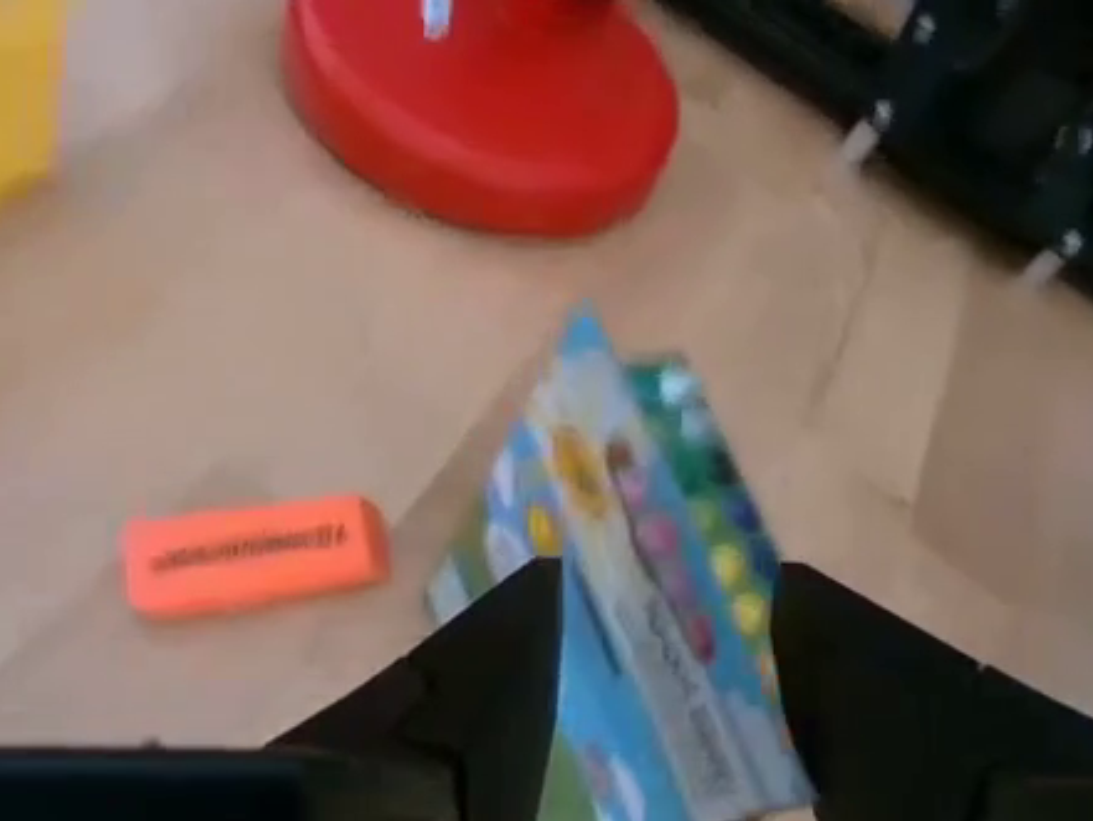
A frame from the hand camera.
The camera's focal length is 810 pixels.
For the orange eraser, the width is 2.4 centimetres.
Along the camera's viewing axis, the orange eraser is 19.2 centimetres out.
